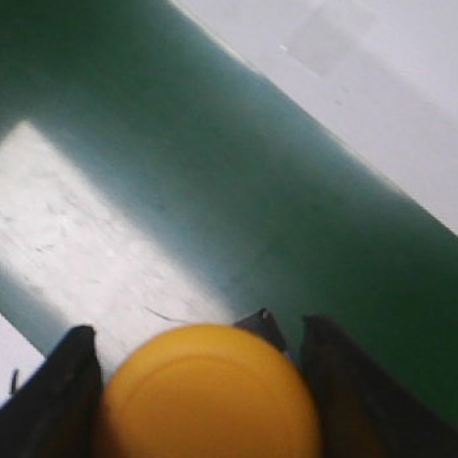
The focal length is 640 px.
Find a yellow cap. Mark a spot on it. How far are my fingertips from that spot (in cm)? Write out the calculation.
Where the fingertips would meet: at (212, 373), depth ≈ 11.7 cm
Yellow cap: at (207, 428), depth ≈ 9.9 cm
Forward = object depth - fingertip depth = 9.9 - 11.7 = -1.8 cm
Right of the fingertips ≈ -0.1 cm
Down from the fingertips ≈ 0.4 cm
Distance = √(forward² + right² + down²) = √((-1.8)² + (-0.1)² + 0.4²) = 1.8 cm
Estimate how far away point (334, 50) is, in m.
0.358
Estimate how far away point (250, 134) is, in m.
0.275
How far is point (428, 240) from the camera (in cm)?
26.1
